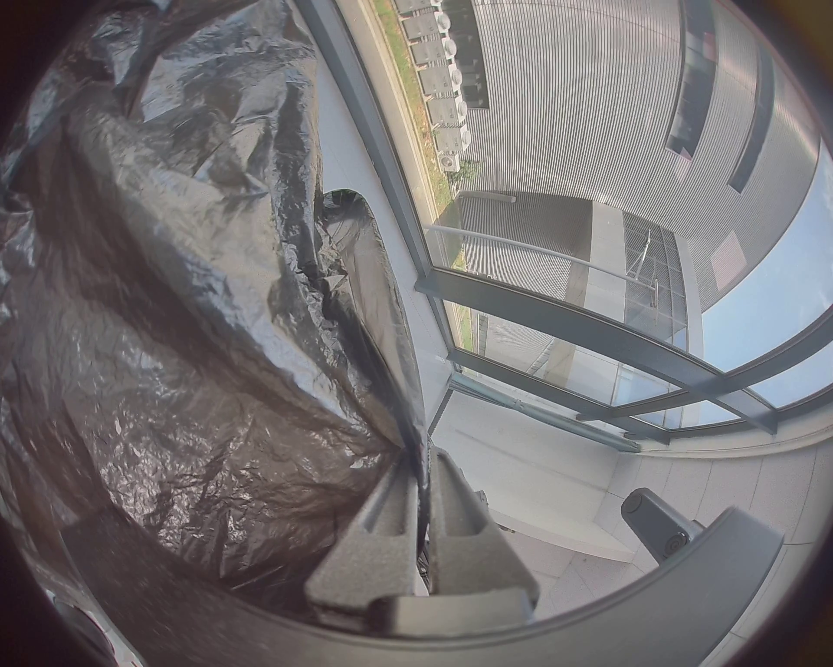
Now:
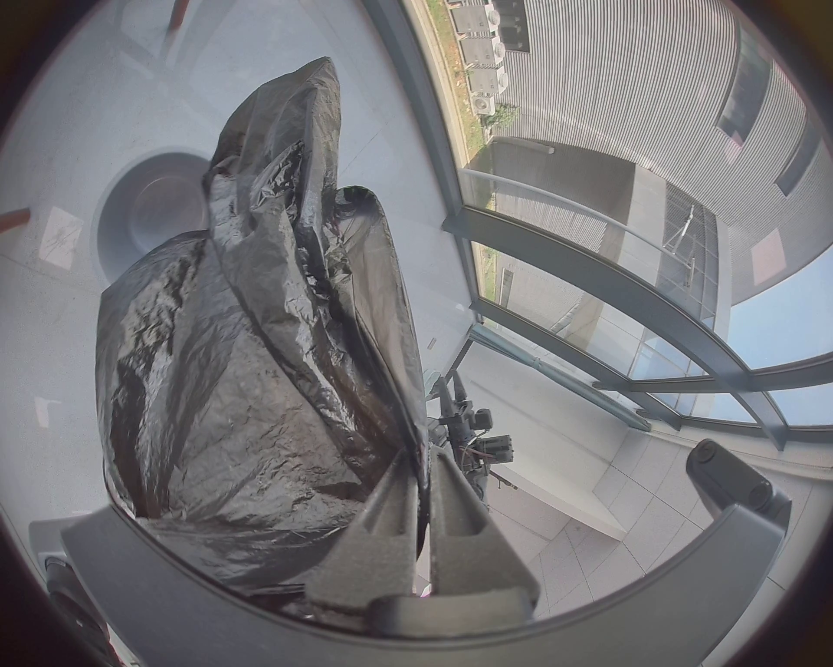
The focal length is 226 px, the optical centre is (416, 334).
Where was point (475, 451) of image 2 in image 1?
hidden
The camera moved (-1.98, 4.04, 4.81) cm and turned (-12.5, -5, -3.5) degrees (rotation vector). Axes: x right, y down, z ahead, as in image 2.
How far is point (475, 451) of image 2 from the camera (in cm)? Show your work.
Same point in image 1: hidden, so can't triangulate
Depth by eye ≈ 41.3 cm
